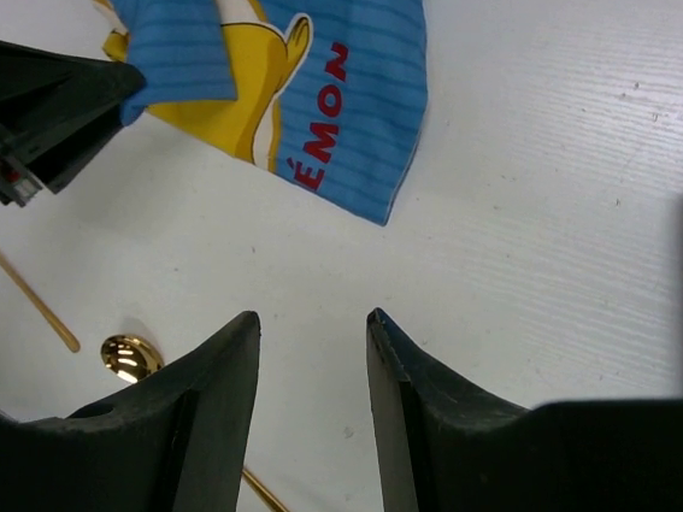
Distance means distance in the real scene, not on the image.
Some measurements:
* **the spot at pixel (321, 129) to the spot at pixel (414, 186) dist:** 2.7 inches
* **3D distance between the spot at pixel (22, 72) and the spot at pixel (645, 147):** 12.5 inches
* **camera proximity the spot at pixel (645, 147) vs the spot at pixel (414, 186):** the spot at pixel (645, 147)
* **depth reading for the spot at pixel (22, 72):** 9.3 inches
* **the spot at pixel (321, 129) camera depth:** 11.8 inches
